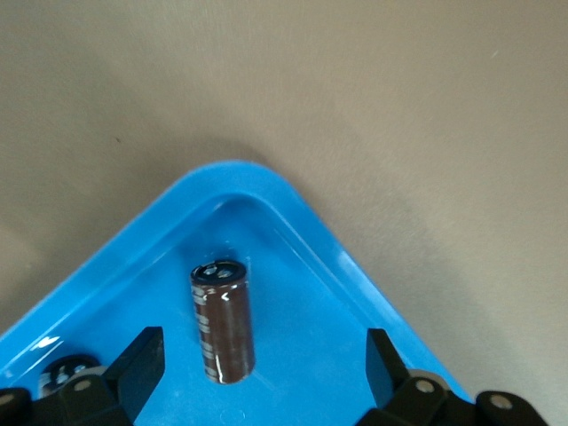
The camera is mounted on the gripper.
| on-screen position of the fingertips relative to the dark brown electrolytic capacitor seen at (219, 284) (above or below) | below |
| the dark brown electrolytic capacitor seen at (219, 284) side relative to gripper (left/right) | left |
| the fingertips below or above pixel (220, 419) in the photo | above |
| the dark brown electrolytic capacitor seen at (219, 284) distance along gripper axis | 1 cm |
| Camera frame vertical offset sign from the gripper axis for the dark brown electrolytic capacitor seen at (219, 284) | up |
